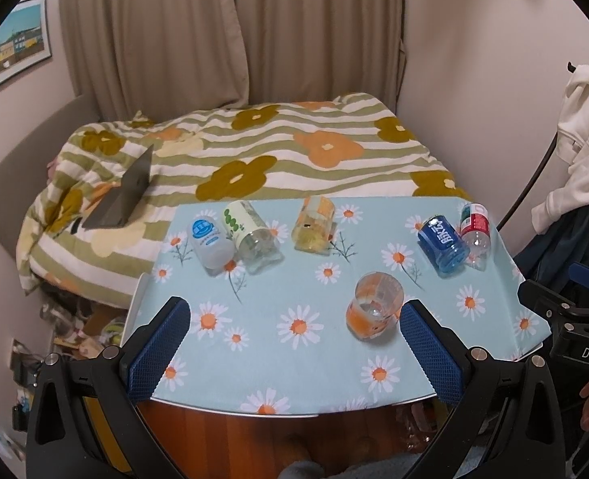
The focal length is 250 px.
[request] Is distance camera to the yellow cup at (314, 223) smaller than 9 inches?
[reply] nope
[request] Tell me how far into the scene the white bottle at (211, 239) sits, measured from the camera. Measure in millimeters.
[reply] 368 millimeters
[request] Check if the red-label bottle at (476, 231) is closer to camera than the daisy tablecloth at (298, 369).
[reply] nope
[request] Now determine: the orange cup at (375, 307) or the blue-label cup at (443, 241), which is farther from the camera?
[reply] the blue-label cup
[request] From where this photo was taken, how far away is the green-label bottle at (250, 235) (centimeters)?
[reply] 37.4 centimeters
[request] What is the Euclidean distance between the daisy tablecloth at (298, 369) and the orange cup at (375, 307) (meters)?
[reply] 0.130 meters
